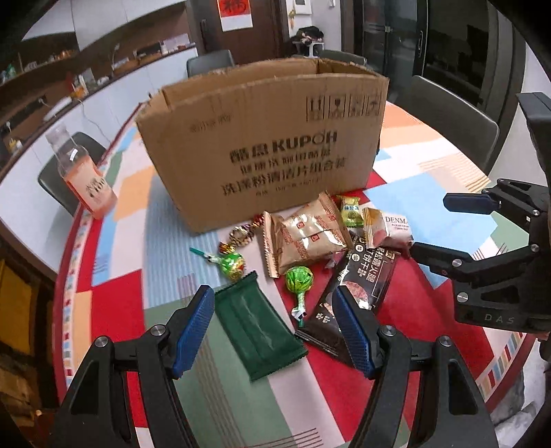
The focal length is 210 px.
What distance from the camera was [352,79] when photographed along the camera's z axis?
5.40 inches

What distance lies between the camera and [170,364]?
0.197 ft

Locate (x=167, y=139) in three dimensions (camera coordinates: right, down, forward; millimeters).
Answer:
(-84, -75, 140)

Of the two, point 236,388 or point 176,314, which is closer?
point 176,314

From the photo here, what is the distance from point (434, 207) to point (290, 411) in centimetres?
30.3

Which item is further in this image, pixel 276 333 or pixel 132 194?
pixel 132 194

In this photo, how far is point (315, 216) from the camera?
7.72 inches

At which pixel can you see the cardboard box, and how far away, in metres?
[265,138], 0.168 metres

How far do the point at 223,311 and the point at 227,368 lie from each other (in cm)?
5.3

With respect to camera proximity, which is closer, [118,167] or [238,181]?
[238,181]

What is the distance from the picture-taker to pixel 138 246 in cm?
24.4

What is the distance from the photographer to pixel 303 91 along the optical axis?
140 millimetres

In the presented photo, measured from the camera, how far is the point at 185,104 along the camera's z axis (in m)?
0.12

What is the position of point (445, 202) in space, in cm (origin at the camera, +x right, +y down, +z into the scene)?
(16.3, -3.0, 15.0)

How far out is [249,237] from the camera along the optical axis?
8.86 inches

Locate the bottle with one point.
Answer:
(84, 177)

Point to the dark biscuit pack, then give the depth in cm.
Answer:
(358, 286), 17.4 cm

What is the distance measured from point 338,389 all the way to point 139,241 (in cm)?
28.8

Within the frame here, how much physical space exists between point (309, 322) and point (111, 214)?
0.36m

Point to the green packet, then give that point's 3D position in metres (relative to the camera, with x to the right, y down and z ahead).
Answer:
(260,331), at (-0.011, 0.082, 0.167)

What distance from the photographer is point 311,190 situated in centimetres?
23.4
